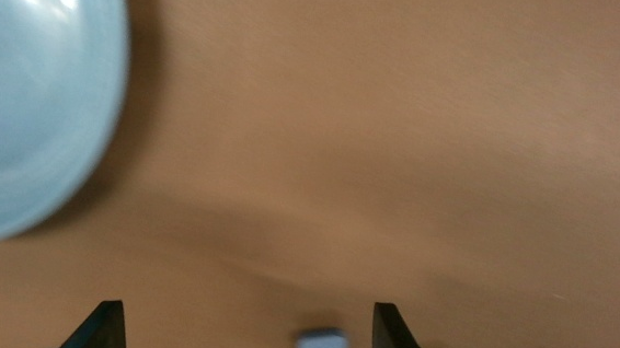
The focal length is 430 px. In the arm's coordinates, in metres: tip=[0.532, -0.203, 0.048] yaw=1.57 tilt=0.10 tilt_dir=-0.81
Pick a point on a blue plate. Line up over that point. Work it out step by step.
Blue plate: pixel (24, 20)
Where the gripper would land: (262, 271)
Gap right in the picture ~ -0.109 m
Gap up in the picture ~ 0.127 m
Picture right, in the arm's axes = (cos(yaw), sin(yaw)) = (cos(1.57), sin(1.57)) = (0.001, 1.000)
Picture up, in the arm's axes = (-sin(yaw), cos(yaw)) = (-1.000, 0.001)
Move = gap right * picture right + gap up * picture up = -0.109 * (0.001, 1.000) + 0.127 * (-1.000, 0.001) = (-0.127, -0.109) m
New position = tip + move = (0.532, -0.203) + (-0.127, -0.109) = (0.405, -0.312) m
Length of the move = sqrt((-0.127)**2 + (-0.109)**2) = 0.167 m
Lined up before moving (within 0.02 m)? 0.167 >= 0.02, so no
